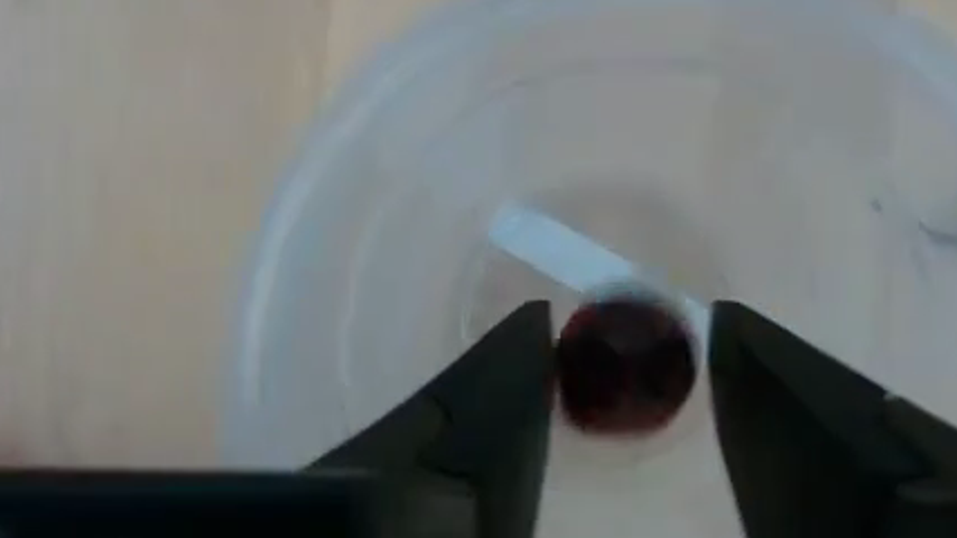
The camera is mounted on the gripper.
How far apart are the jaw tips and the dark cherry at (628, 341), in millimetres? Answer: 14 mm in a straight line.
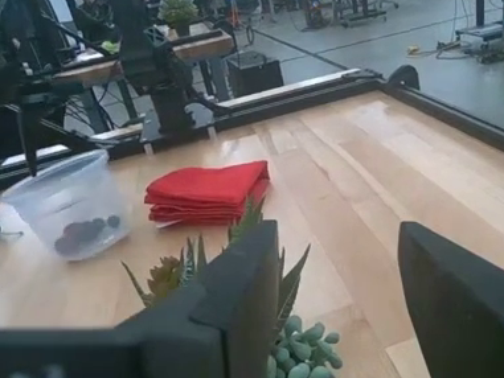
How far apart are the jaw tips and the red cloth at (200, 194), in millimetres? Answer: 388 mm in a straight line.
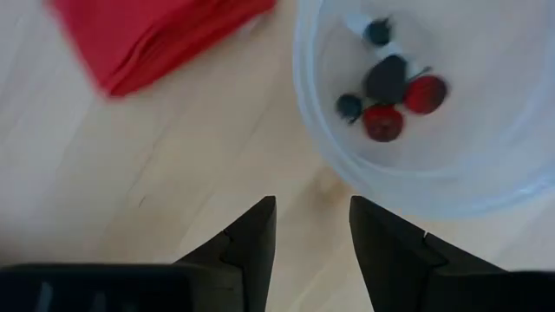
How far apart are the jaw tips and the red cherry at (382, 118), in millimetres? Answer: 85 mm in a straight line.
